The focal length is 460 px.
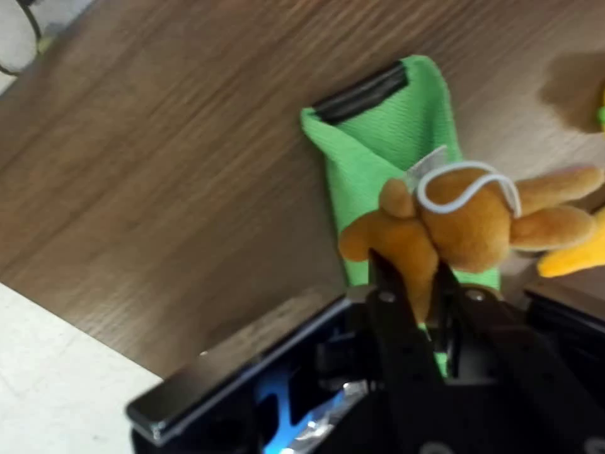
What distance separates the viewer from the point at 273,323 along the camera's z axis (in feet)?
0.373

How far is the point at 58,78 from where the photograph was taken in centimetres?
21.6

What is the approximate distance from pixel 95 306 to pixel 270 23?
0.183 m

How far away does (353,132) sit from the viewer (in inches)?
9.59

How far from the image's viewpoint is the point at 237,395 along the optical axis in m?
0.093

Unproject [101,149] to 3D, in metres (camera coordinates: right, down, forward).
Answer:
(-0.098, -0.038, 0.233)

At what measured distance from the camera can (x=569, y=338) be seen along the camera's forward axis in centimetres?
11.0

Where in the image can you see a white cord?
[442, 208]

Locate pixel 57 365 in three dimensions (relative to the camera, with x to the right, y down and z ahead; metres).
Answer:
(-0.611, 0.347, 1.202)

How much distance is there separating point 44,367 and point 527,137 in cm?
127.1

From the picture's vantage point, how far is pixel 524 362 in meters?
0.093

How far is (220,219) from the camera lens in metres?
0.261

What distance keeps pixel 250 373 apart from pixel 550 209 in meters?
0.114

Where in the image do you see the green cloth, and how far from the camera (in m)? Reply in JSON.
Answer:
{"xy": [420, 113], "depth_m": 0.243}

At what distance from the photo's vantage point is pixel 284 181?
25.8 centimetres

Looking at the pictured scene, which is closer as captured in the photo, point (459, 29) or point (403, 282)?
point (403, 282)

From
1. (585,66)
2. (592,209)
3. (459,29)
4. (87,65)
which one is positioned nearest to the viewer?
(87,65)

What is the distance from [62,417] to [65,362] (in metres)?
0.207

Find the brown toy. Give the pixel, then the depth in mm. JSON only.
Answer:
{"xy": [464, 234], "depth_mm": 146}

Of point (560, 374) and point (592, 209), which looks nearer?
point (560, 374)
